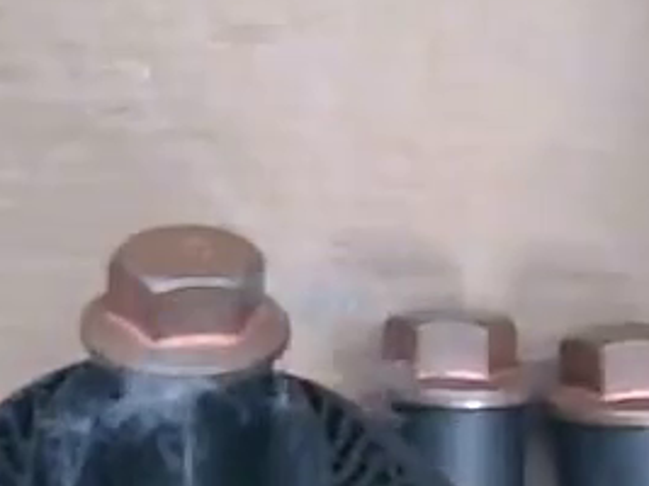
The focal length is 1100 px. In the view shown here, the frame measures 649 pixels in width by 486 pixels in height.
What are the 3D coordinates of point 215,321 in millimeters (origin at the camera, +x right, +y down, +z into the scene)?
(-11, 8, 111)

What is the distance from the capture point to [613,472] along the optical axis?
130 mm

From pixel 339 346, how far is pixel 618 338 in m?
0.037

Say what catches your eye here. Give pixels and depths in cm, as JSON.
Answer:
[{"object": "held assembly", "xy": [185, 307], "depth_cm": 11.0}]

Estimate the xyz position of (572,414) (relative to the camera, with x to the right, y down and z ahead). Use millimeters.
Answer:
(29, 20, 133)

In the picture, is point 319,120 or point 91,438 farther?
point 319,120

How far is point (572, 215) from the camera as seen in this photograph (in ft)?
0.485

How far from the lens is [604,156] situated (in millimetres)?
147

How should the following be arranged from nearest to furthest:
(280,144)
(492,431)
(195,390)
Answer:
(195,390)
(492,431)
(280,144)

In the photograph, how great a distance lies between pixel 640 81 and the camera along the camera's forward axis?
0.481ft

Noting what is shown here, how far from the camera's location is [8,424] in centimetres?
11.2

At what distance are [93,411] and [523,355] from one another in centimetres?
6.3

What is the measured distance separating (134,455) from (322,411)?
2.0cm

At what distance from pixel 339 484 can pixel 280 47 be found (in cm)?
6.8

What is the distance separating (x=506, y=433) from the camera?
132 mm

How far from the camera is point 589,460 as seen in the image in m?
0.131

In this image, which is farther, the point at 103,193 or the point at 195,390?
the point at 103,193

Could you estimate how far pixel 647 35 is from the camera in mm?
146
